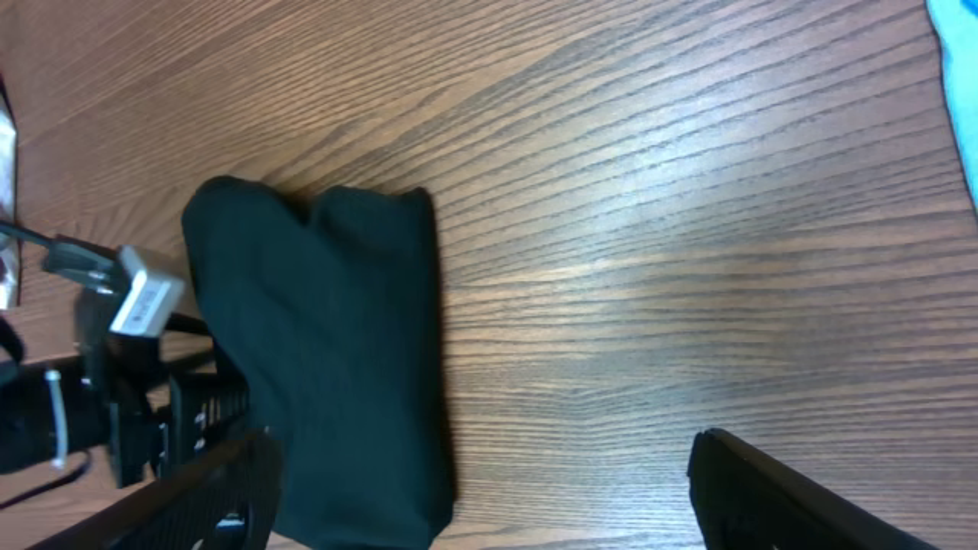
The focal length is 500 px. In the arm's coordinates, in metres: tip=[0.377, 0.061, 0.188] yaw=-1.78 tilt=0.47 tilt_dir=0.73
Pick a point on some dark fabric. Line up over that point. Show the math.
Dark fabric: at (317, 283)
Going straight down, the gripper lands at: (619, 285)
Offset right in the image ≈ -0.179 m
Offset up in the image ≈ -0.007 m
Image right, in the arm's axes = (cos(yaw), sin(yaw)) = (cos(-1.78), sin(-1.78)) = (-0.208, -0.978)
Image up, in the arm's axes = (-sin(yaw), cos(yaw)) = (0.978, -0.208)
Move = offset right × image right + offset up × image up = -0.179 × (-0.208, -0.978) + (-0.007) × (0.978, -0.208) = (0.030, 0.177) m
Goal = tip + move = (0.377, 0.061) + (0.030, 0.177) = (0.407, 0.238) m
Distance to move = √(0.030² + 0.177²) = 0.180 m
Lined up already (within 0.02 m)? 0.180 ≥ 0.02, so no
